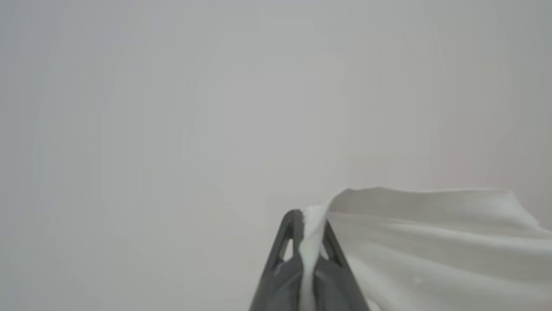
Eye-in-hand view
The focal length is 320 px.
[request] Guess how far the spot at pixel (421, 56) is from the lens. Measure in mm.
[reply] 330
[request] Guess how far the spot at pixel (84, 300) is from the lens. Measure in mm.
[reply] 331
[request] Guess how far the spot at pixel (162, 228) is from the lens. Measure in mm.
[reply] 334
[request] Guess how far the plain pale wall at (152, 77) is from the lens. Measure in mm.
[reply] 349
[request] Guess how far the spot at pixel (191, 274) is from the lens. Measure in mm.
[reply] 327
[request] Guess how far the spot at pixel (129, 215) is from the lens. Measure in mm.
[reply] 337
